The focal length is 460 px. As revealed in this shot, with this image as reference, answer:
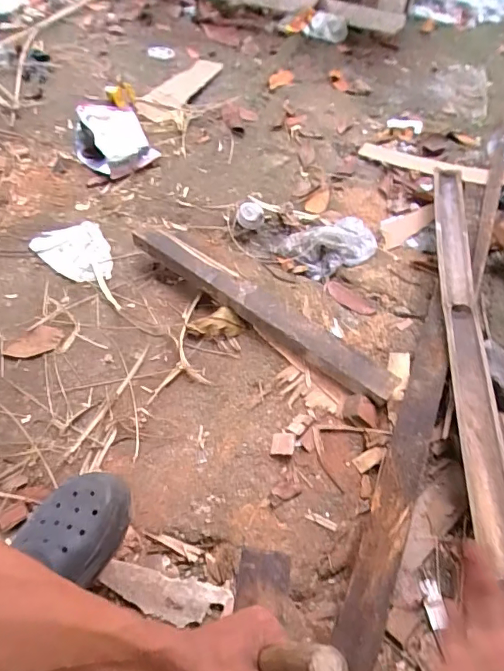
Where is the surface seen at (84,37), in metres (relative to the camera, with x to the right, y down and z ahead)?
(-0.700, -1.241, 1.922)

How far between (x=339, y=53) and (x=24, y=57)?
1235 millimetres

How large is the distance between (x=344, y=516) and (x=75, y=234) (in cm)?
86.0

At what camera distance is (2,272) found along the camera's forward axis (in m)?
1.03

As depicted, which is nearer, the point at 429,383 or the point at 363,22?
the point at 429,383

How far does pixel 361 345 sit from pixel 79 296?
0.61 meters

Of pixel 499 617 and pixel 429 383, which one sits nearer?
pixel 499 617

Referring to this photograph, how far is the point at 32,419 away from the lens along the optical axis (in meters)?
0.82

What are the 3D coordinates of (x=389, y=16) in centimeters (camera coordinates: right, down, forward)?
(61.4, -142.8, 205.9)

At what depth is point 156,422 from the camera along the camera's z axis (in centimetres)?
82.6

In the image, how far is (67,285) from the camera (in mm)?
1023

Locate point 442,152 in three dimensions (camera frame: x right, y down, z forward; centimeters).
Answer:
(57.9, -55.4, 140.0)

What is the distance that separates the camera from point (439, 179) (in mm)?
1211

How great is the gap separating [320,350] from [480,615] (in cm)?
55.9

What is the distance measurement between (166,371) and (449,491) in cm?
54.5

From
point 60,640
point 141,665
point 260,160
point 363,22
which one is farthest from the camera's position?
point 363,22

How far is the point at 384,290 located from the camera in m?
1.08

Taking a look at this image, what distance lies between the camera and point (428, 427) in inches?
30.54

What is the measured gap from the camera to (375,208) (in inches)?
50.13

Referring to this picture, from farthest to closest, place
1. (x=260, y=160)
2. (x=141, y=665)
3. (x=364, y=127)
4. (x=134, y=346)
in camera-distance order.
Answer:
(x=364, y=127), (x=260, y=160), (x=134, y=346), (x=141, y=665)

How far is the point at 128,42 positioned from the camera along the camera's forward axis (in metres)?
2.03

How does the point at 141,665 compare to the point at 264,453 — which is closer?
the point at 141,665

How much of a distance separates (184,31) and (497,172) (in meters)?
1.70
